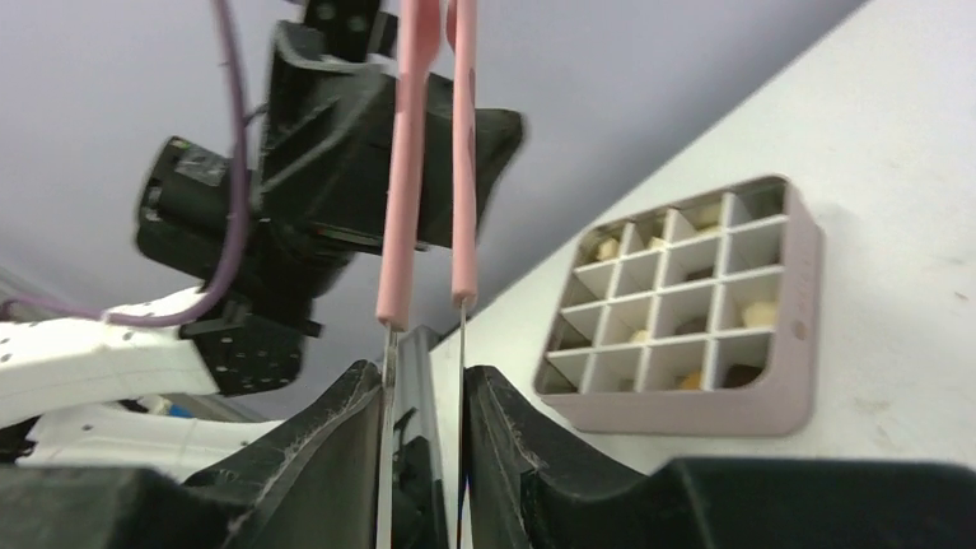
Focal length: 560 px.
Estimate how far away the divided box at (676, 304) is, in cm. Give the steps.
Physical span ≈ 19.1 cm
Edges: (560, 301), (817, 308)
Apparent span = √((817 − 560)² + (308 − 301)²) = 257 px
Distance from the camera = focal length × physical span ÷ apparent span = 560 × 19.1 ÷ 257 = 41.6 cm
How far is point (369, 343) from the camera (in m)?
0.767
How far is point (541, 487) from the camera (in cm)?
6.0
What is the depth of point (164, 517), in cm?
3.4
